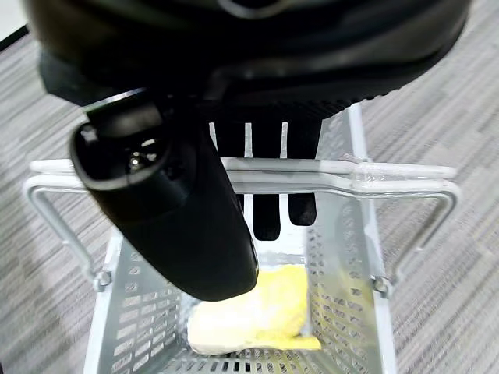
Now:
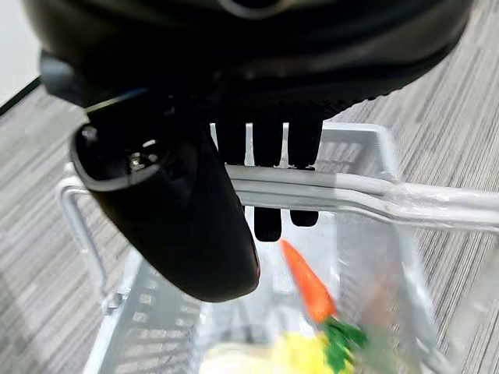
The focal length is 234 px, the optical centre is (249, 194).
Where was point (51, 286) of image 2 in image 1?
hidden
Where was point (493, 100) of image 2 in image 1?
out of view
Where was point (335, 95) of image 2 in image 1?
on the gripper
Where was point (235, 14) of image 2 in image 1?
on the gripper
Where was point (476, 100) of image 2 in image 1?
out of view
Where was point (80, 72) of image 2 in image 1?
on the gripper
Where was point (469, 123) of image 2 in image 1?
out of view
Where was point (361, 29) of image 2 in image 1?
on the gripper
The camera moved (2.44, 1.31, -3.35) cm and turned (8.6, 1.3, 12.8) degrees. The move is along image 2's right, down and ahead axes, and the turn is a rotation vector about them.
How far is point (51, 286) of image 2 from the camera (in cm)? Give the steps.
In image 1: hidden, so can't triangulate
Estimated depth ≈ 80.5 cm
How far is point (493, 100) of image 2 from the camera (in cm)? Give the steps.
In image 1: out of view, so can't triangulate
Estimated depth ≈ 73.0 cm
